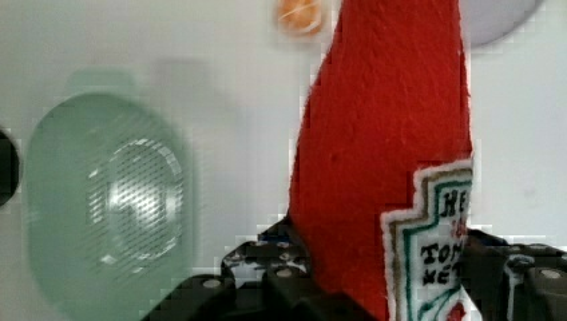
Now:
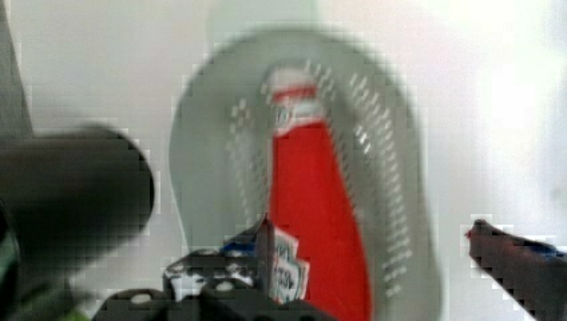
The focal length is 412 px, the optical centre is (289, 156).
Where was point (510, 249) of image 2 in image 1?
on the gripper
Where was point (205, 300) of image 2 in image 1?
on the gripper
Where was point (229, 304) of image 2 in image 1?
on the gripper
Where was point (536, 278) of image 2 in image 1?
on the gripper
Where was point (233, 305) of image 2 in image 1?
on the gripper
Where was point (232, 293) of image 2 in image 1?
on the gripper
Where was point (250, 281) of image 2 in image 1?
on the gripper
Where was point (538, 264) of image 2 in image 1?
on the gripper
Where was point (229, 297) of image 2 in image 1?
on the gripper
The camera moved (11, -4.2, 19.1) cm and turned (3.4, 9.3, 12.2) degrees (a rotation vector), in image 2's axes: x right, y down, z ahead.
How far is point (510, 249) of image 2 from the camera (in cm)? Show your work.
In image 1: it moves with the camera, so can't triangulate
Estimated depth ≈ 14.1 cm
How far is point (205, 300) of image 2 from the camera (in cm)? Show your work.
In image 1: it moves with the camera, so can't triangulate
Estimated depth ≈ 10.0 cm
